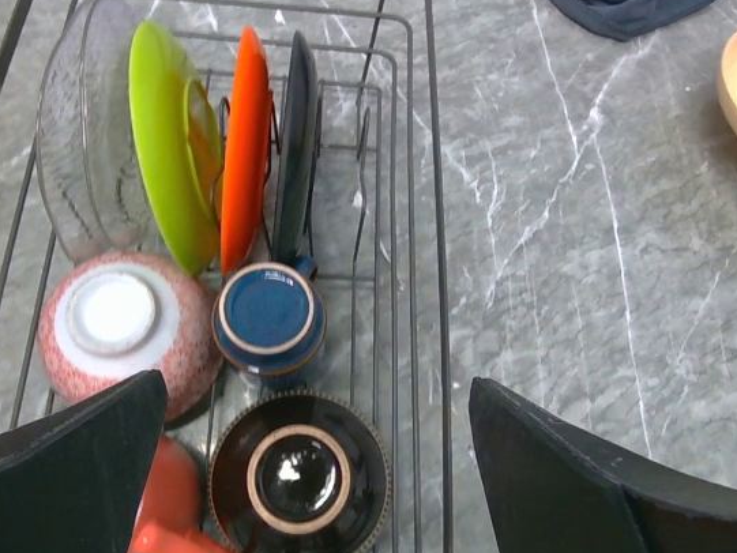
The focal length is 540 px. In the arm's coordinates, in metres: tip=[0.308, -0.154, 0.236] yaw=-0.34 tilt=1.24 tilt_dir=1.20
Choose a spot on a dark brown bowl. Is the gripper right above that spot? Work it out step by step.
Dark brown bowl: at (299, 500)
Where the gripper would land: (301, 449)
Gap right in the picture ≈ 0.000 m
Gap up in the picture ≈ -0.025 m
Picture right, in the arm's axes = (cos(yaw), sin(yaw)) = (cos(-0.34), sin(-0.34)) = (0.943, -0.333)
Picture up, in the arm's axes = (-sin(yaw), cos(yaw)) = (0.333, 0.943)
Move = gap right · picture right + gap up · picture up = 0.000 · (0.943, -0.333) + (-0.025) · (0.333, 0.943) = (-0.008, -0.024) m
Target = tip + move = (0.308, -0.154) + (-0.008, -0.024) = (0.300, -0.178) m
Length of the move = √((-0.008)² + (-0.024)²) = 0.025 m
Lined up (within 0.02 m)? 0.025 ≥ 0.02, so no
